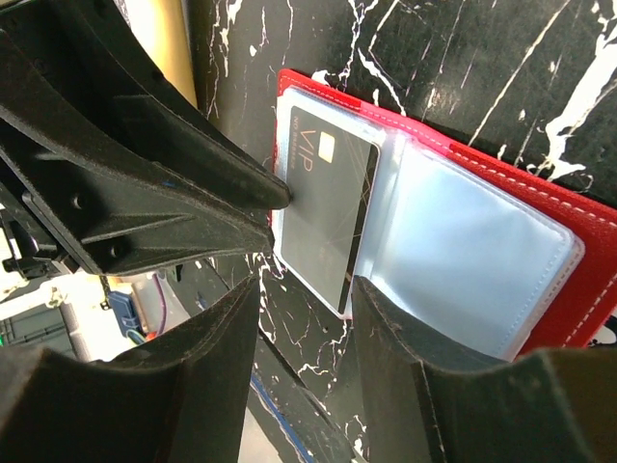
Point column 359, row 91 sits 5.9 in from the camera.
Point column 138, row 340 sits 29.1 in from the camera.
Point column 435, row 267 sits 5.1 in from the camera.
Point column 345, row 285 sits 6.9 in from the camera.
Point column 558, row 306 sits 4.0 in from the camera.
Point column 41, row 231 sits 6.2 in from the camera.
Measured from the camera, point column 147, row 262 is 6.8 in away.
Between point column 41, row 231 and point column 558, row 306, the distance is 7.5 in.
